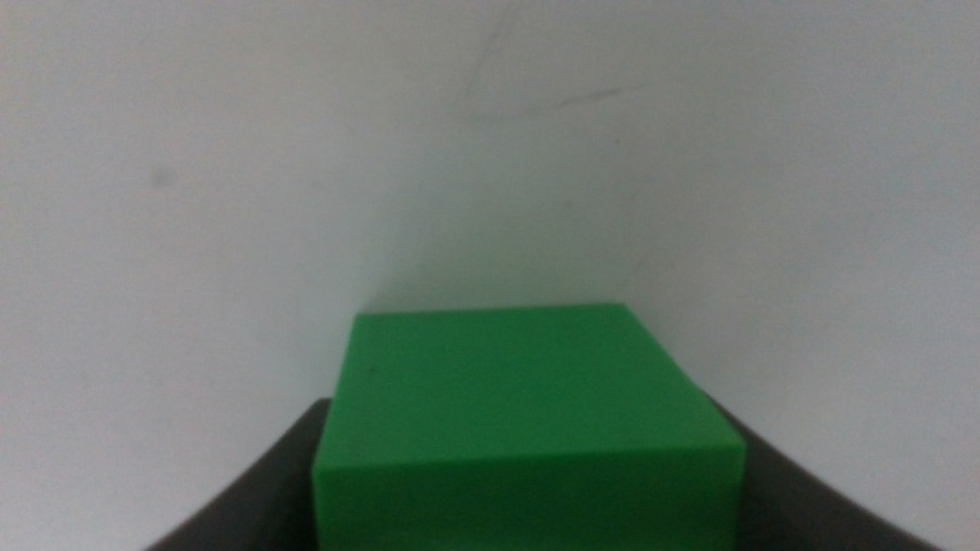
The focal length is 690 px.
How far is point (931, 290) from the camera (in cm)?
14.4
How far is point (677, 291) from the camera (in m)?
0.137
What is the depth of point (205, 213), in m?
0.122
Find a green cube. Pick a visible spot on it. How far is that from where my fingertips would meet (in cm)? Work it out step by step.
Where the fingertips would meet: pixel (519, 445), depth ≈ 11.9 cm
Green cube: pixel (525, 435), depth ≈ 9.1 cm
Forward = object depth - fingertip depth = 9.1 - 11.9 = -2.8 cm
Right of the fingertips ≈ 0.0 cm
Down from the fingertips ≈ -0.8 cm
Distance = sqrt(forward^2 + right^2 + down^2) = sqrt((-2.8)^2 + 0.0^2 + (-0.8)^2) = 2.9 cm
